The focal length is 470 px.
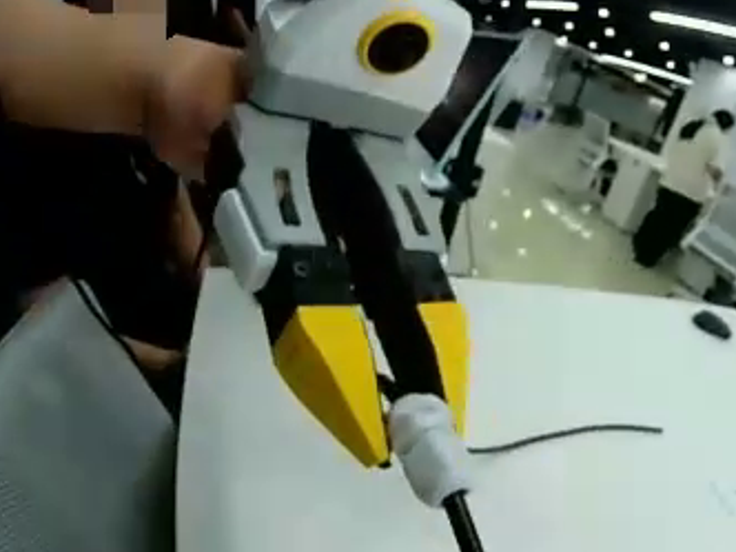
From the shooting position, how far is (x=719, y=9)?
3305 millimetres

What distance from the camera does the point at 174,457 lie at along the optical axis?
1.255ft

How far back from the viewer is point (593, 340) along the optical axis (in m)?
0.656

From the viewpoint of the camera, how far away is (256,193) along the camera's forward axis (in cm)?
14.7

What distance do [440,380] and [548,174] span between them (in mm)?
5304

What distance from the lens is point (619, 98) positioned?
16.833 feet

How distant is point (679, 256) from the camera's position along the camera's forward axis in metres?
3.262

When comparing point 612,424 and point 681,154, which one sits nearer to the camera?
point 612,424

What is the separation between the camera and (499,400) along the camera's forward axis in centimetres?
50.2

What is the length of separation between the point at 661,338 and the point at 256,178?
79.9cm

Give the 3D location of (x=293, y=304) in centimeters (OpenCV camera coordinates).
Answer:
(-2.2, 0.8, 13.5)

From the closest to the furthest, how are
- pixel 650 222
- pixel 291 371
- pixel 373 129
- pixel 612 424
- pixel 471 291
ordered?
1. pixel 291 371
2. pixel 373 129
3. pixel 612 424
4. pixel 471 291
5. pixel 650 222

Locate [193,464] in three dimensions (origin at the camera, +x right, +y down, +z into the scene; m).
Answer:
(-0.158, 0.152, 0.364)

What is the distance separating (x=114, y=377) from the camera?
34.4 cm

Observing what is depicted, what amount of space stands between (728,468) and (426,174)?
594 millimetres

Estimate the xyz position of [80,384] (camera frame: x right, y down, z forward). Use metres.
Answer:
(-0.222, 0.067, 0.301)

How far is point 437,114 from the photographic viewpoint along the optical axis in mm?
741

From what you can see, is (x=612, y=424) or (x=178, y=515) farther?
(x=612, y=424)

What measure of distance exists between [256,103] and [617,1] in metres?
6.083

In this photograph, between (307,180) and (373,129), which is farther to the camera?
(373,129)

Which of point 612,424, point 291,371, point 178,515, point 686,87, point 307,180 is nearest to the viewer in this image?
point 291,371

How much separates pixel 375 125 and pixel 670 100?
6.310 meters

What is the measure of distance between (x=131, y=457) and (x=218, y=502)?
81 mm
